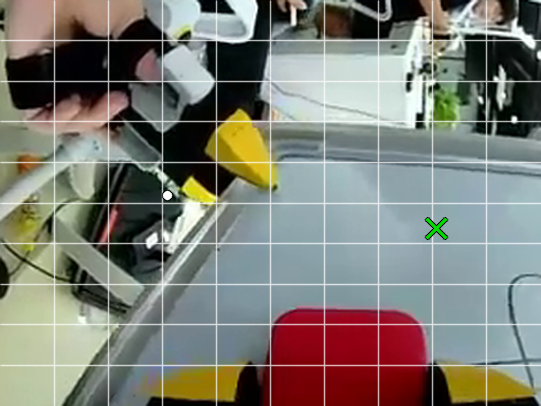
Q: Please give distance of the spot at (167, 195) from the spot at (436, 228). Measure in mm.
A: 1136 millimeters.
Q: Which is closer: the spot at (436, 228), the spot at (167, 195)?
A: The spot at (436, 228).
